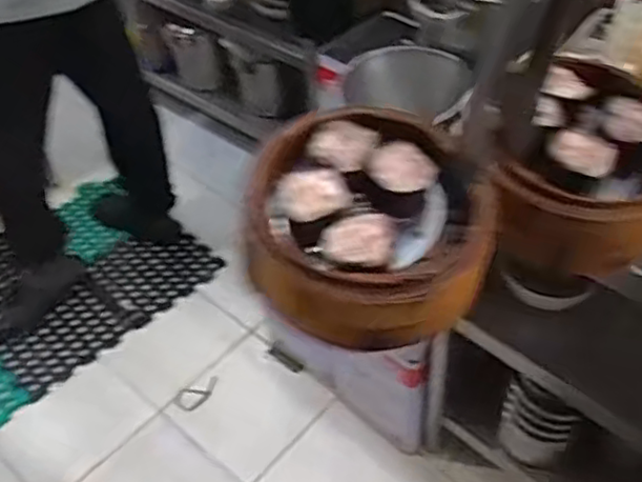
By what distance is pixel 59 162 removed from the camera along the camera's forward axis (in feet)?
6.765

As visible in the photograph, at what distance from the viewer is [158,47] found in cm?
233.6

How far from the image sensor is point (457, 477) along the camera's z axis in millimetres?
1533

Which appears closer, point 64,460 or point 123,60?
point 64,460

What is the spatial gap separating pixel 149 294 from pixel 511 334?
1176 millimetres

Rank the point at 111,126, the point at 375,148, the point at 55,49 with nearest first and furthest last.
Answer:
1. the point at 375,148
2. the point at 55,49
3. the point at 111,126

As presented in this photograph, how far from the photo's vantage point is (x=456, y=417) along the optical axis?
56.38 inches

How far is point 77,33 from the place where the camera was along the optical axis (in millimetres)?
1794

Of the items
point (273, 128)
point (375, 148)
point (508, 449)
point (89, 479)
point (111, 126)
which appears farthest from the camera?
point (273, 128)

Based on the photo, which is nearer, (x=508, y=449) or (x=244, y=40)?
(x=508, y=449)

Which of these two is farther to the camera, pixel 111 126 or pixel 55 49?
pixel 111 126

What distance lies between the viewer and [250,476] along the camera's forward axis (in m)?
1.608

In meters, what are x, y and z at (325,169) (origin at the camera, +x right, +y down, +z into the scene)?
(0.003, -0.041, 0.404)

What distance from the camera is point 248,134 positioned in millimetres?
2396

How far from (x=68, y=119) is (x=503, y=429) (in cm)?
140.5

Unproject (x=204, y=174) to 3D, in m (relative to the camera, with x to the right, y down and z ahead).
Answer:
(-0.361, -0.209, 2.198)

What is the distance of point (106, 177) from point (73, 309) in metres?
0.400

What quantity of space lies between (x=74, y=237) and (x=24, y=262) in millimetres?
151

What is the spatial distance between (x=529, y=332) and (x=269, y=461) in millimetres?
758

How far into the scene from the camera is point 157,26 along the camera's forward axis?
7.430 ft

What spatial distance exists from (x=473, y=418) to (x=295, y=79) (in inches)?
46.77

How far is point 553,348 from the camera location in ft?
3.682

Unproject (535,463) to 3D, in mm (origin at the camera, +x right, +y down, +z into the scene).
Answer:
(424, 438, 1360)
